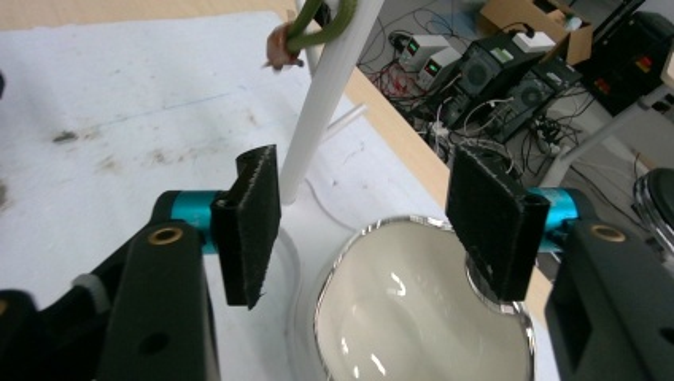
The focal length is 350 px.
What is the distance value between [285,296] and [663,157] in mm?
2620

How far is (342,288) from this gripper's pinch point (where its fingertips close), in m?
0.146

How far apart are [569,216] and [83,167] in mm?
323

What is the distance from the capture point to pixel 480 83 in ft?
4.483

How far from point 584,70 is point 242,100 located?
108.26 inches

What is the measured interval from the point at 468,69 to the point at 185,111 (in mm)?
1318

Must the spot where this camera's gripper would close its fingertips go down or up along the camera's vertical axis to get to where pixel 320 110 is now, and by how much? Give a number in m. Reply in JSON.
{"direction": "up", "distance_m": 0.058}

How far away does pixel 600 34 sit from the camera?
225.0cm

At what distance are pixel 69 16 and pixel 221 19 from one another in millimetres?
158

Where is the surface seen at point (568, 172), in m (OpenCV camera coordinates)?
(1.124, -0.086, 1.665)

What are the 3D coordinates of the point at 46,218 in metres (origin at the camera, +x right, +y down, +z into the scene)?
(-0.208, 0.020, 0.246)

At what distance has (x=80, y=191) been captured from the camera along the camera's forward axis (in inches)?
10.36

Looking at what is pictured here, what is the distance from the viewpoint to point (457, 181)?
107 millimetres

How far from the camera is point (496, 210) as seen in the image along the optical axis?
0.280ft

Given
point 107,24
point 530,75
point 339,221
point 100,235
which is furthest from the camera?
point 530,75

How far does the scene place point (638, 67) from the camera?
6.787 ft

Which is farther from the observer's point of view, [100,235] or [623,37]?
[623,37]

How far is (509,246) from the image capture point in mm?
80

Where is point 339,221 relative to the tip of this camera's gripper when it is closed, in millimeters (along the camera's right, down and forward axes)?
(-6, 21, 195)

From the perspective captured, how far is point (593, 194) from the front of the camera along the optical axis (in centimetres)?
163.0

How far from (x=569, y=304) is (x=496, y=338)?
6.39 inches

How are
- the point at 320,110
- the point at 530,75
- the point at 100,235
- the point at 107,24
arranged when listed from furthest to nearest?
the point at 530,75
the point at 107,24
the point at 100,235
the point at 320,110

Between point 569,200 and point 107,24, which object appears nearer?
point 569,200

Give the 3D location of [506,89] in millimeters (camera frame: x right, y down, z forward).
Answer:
(730, -432, 1478)

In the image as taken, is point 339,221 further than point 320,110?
Yes

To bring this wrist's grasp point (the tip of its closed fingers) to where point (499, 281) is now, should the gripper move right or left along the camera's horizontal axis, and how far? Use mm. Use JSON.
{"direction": "right", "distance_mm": 32}

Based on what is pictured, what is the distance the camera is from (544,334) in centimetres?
32.8
